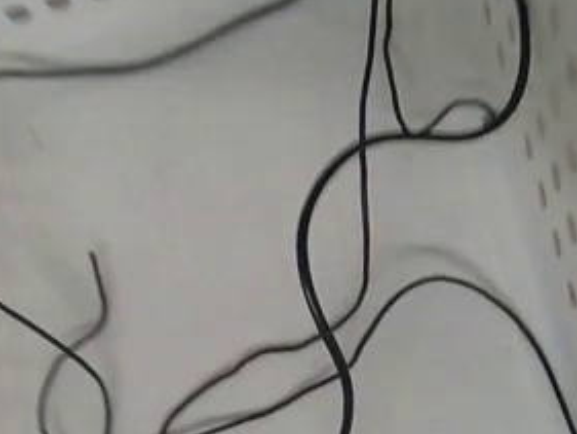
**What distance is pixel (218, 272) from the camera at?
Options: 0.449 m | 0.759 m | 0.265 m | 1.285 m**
0.265 m

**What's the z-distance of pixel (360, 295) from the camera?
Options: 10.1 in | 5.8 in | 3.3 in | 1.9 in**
10.1 in

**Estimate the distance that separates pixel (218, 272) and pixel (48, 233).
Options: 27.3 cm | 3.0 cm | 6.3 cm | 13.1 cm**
6.3 cm

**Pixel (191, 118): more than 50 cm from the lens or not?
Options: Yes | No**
No

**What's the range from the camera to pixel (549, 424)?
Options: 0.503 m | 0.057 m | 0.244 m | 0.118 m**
0.244 m

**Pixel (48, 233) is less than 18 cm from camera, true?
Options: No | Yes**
No

